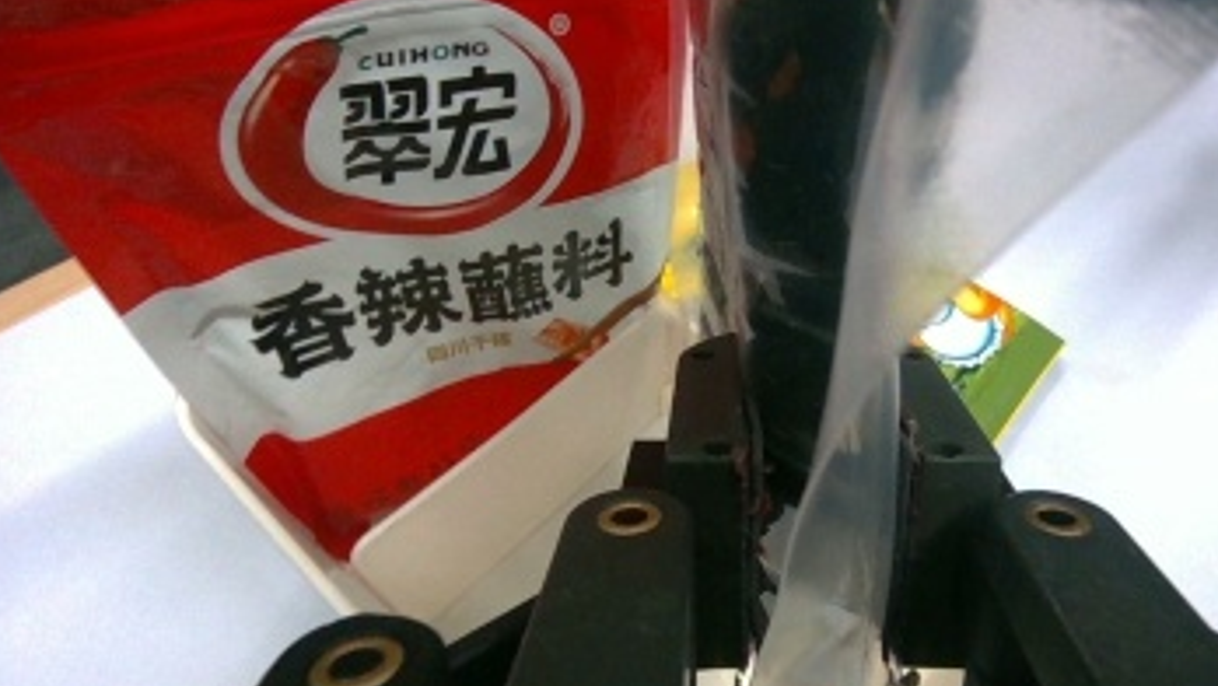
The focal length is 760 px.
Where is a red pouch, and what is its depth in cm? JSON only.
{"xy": [337, 148], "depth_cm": 17.7}
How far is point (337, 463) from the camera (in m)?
0.230
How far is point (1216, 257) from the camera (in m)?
0.392
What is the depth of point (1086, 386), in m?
0.337
